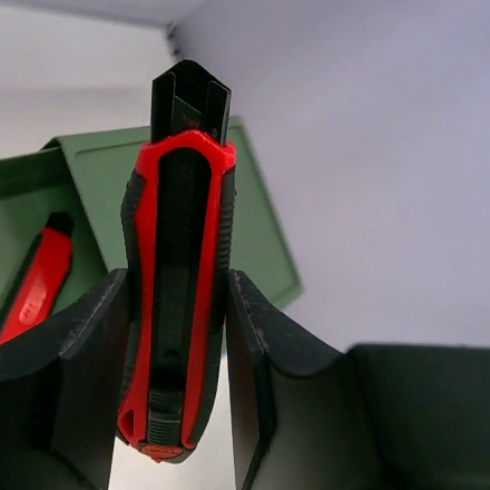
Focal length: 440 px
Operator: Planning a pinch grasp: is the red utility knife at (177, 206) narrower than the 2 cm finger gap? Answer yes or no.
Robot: no
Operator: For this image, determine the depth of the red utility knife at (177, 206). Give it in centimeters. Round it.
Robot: The z-distance from the camera to the red utility knife at (177, 206) is 12 cm.
